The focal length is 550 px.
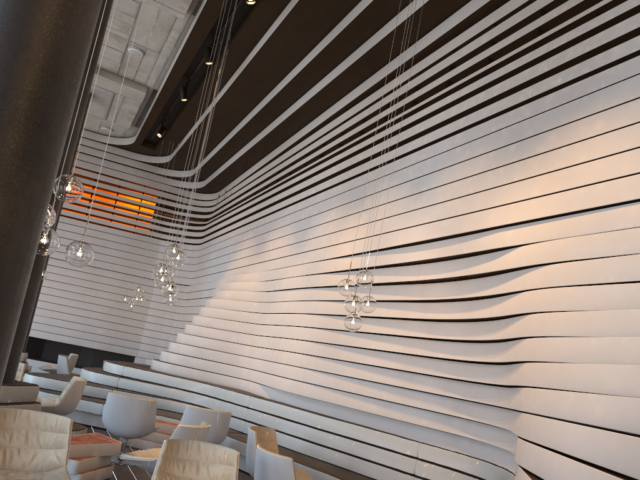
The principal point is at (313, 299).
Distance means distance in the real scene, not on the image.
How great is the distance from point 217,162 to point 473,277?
29.1ft

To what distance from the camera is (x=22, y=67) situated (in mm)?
1772

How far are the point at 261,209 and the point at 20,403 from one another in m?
5.70

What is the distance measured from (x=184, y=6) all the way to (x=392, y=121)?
352 cm

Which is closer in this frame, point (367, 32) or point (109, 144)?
point (367, 32)

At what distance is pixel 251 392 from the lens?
8.44m

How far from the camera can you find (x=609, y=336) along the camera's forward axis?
11.0ft

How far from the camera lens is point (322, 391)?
694cm

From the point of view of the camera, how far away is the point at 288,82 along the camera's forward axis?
27.2 feet

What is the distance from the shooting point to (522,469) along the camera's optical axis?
368 centimetres

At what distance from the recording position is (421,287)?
5.63 metres

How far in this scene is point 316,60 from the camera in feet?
24.8

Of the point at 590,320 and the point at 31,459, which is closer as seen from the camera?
the point at 590,320

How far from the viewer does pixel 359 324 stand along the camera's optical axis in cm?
499

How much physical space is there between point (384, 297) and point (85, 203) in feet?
33.5

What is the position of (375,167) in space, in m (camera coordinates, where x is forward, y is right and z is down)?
(6.66, 0.75, -1.60)

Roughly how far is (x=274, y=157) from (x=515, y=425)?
7.62m

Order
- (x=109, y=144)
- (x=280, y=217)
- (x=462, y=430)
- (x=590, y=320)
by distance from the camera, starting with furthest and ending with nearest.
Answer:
1. (x=109, y=144)
2. (x=280, y=217)
3. (x=462, y=430)
4. (x=590, y=320)

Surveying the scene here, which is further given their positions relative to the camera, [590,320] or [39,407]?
[39,407]

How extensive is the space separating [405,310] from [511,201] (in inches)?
70.2

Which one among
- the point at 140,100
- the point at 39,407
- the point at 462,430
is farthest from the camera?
the point at 140,100

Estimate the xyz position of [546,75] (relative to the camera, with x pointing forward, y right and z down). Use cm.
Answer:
(449, 190, -183)

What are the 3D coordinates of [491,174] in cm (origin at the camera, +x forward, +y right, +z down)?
(473, 153, -107)
